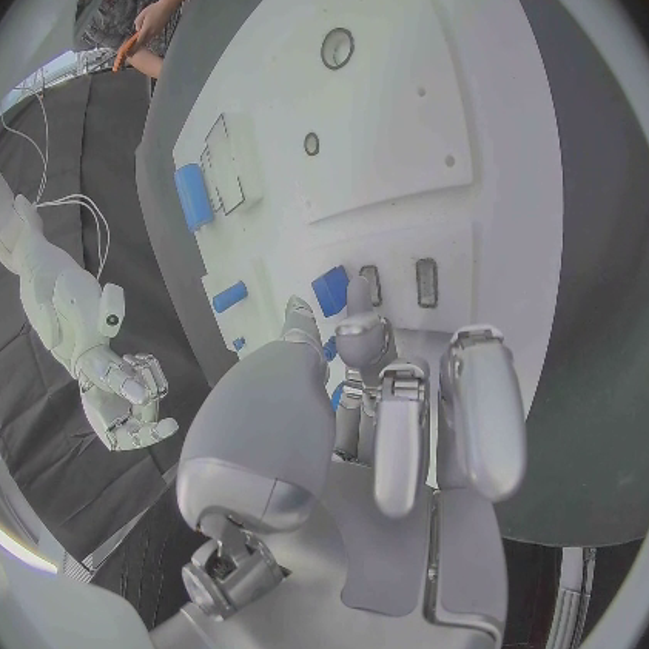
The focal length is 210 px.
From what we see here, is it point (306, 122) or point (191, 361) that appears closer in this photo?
point (306, 122)

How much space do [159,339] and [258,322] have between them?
3.575 feet

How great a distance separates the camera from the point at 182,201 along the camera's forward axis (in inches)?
7.67

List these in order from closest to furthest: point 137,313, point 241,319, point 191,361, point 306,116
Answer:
point 306,116, point 241,319, point 137,313, point 191,361

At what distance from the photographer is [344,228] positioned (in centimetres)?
13.6

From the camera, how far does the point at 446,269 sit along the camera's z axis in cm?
10.1

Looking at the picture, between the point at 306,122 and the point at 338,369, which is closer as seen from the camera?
the point at 306,122

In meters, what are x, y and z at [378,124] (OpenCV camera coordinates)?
(0.029, -0.086, 0.091)

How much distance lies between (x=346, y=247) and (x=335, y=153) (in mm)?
49

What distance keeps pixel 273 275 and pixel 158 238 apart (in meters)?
0.469

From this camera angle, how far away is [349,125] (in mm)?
99

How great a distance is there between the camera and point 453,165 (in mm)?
79

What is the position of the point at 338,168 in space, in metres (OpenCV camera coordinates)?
(0.009, -0.076, 0.115)

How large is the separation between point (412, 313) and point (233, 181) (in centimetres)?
16.4

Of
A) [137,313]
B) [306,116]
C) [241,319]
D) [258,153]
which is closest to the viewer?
[306,116]

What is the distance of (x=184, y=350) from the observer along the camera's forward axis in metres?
1.057

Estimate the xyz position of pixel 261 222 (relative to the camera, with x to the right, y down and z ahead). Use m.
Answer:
(-0.058, -0.076, 0.180)

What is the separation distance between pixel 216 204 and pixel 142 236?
3.322ft

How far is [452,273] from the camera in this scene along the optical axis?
0.328 ft

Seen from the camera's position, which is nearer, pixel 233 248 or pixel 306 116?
pixel 306 116

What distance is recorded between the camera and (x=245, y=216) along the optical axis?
0.624 feet

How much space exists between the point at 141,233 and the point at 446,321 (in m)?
1.241

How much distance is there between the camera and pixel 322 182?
125mm
